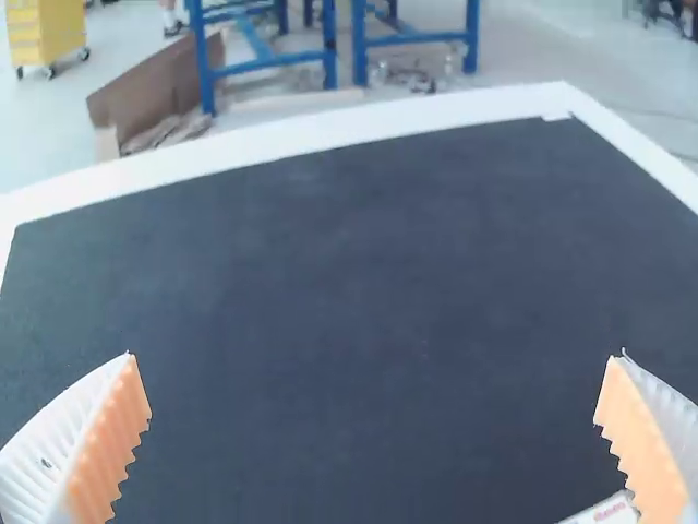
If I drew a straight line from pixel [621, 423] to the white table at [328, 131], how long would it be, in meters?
0.91 m
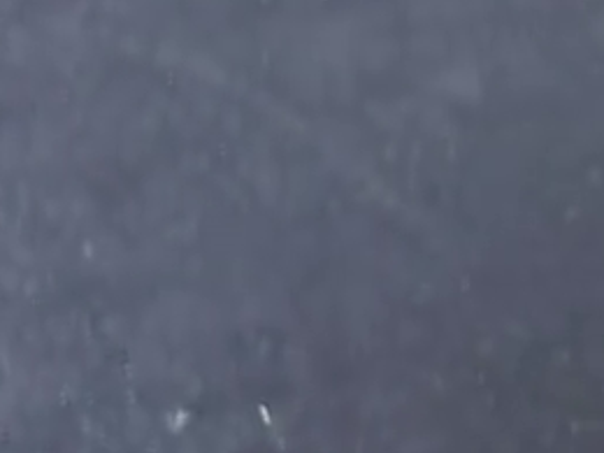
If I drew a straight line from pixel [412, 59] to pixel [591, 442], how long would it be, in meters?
0.11 m
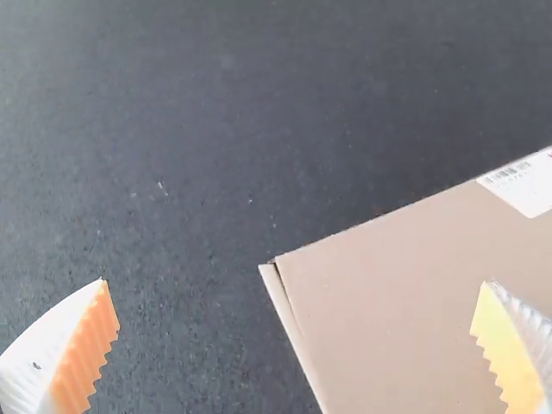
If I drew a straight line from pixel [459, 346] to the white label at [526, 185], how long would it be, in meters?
0.08 m
